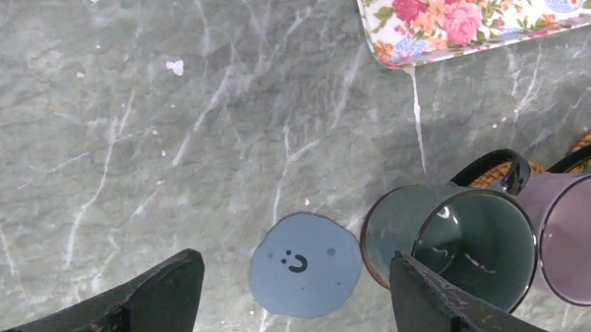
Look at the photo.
- Pushing it toward the image centre, which direction does the glossy mauve-grey ceramic mug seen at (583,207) go: right or left?
1) right
2) left
- 2
- If the gripper's shell got scuffed by the glossy mauve-grey ceramic mug, which side, right or left in the camera's view, would the scuff most likely be on?
1) right
2) left
- 1
